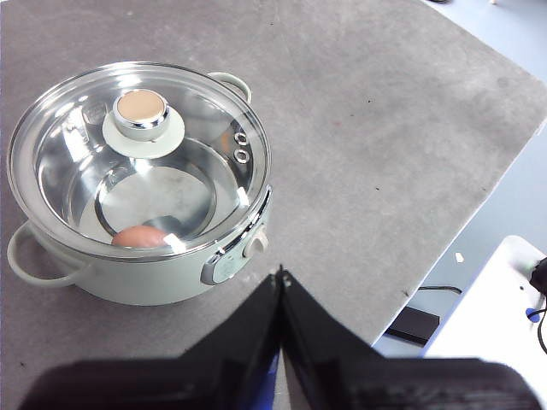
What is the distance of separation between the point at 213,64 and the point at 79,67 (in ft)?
0.672

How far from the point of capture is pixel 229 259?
1.268 ft

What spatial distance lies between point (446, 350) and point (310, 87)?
457 mm

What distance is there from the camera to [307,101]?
657mm

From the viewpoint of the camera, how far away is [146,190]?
0.450 meters

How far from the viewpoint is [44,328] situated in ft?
1.355

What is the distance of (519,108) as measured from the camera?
2.443ft

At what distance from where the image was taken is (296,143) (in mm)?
605

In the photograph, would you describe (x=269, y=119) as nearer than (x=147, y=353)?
No

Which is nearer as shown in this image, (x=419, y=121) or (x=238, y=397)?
(x=238, y=397)

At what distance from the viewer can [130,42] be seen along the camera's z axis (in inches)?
25.35

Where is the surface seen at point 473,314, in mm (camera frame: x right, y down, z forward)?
(249, 140, 500)

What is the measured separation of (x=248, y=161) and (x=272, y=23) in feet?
1.440

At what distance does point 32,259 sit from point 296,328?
1.515 feet

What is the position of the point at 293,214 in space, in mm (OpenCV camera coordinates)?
(19, 13, 538)

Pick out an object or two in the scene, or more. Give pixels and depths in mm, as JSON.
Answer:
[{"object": "lid", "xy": [138, 158], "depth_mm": 347}, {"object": "reddish-brown egg", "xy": [138, 236], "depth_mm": 348}]

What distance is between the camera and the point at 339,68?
28.23 inches

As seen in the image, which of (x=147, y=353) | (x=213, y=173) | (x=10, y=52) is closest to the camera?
(x=147, y=353)
